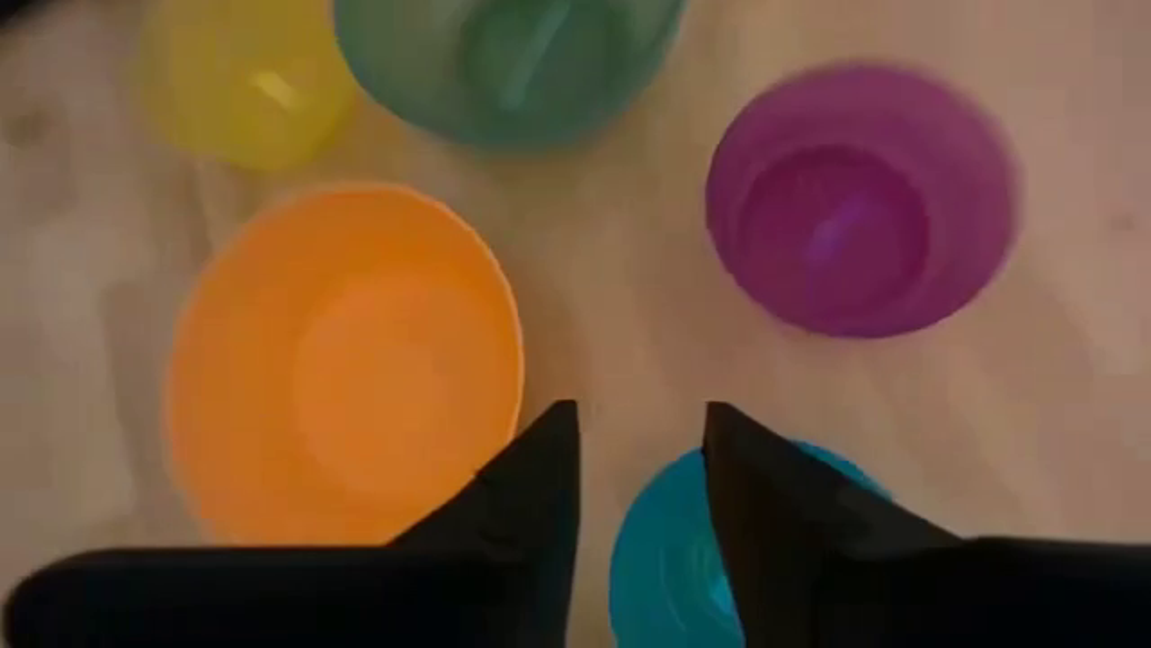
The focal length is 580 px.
- If this image were split down the middle into two tiles, which tile would lack the innermost bowl located at x=833, y=234, left or right?
- Left.
- If arms enter from the left and right edges of the photo and the nearer arm always does the grasp, should the right arm take the innermost bowl located at x=833, y=234?
- Yes.
- Would the purple bowl located at x=860, y=180 be in the half of this photo touching the neighbouring image if the neighbour went on the left?
- No.
